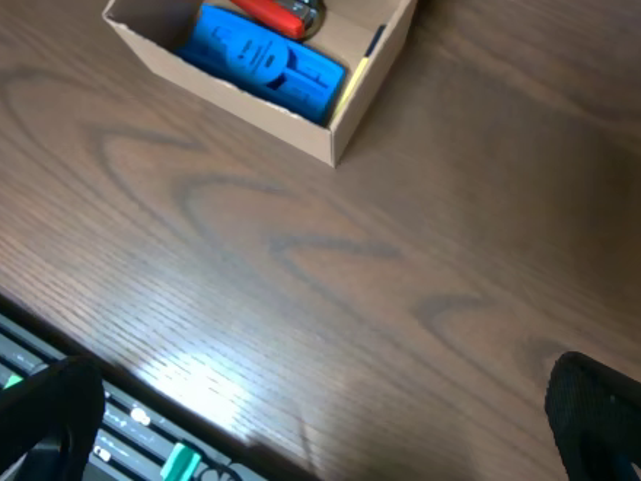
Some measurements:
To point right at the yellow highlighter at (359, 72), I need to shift 2.4 cm right and 2.7 cm up.
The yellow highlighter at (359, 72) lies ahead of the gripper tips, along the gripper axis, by 26.1 cm.
